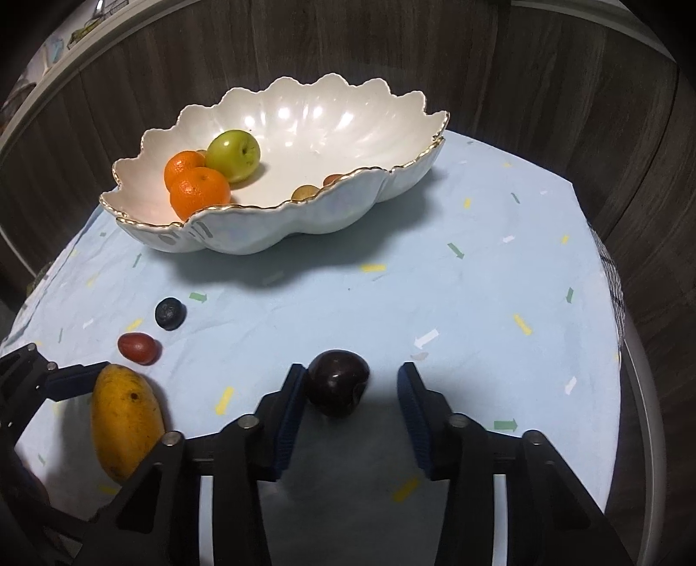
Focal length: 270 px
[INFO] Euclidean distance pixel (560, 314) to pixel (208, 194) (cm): 24.9
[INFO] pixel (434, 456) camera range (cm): 6.5
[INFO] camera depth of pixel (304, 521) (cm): 8.6
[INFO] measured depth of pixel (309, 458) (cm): 10.4
